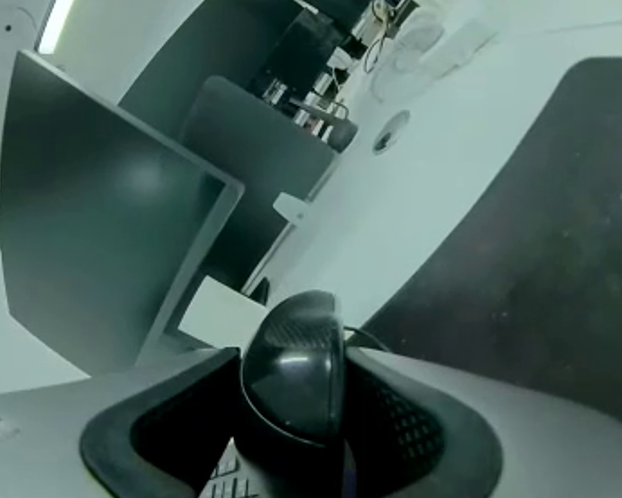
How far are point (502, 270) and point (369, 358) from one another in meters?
0.072

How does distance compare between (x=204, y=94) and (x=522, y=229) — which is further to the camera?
(x=204, y=94)

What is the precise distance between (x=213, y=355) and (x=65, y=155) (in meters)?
0.292

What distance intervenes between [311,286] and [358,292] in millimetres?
88

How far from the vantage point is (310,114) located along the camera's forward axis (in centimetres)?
58.7

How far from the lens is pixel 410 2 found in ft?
0.843

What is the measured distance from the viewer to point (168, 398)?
0.063 meters

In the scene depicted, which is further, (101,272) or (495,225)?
(101,272)

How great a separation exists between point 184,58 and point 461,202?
662 millimetres

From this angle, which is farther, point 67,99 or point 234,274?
point 234,274

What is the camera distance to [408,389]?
0.073 metres

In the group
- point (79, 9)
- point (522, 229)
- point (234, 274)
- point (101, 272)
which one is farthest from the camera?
point (79, 9)

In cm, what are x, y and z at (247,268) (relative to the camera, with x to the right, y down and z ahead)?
(-12.2, 3.9, 51.2)

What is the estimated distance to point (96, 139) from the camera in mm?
209

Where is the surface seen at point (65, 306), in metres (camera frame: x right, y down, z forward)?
(-0.385, 0.103, 0.336)

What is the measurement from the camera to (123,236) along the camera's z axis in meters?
0.264

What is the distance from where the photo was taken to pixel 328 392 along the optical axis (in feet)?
0.283

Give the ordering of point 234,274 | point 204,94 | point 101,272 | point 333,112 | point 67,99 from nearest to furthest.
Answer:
point 67,99, point 101,272, point 204,94, point 234,274, point 333,112

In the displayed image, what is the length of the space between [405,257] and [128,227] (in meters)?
0.275

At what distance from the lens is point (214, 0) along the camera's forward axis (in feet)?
1.608

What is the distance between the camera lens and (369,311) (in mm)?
183

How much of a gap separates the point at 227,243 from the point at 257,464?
1.397 feet

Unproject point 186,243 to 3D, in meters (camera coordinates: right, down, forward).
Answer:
(-0.130, -0.004, 0.267)
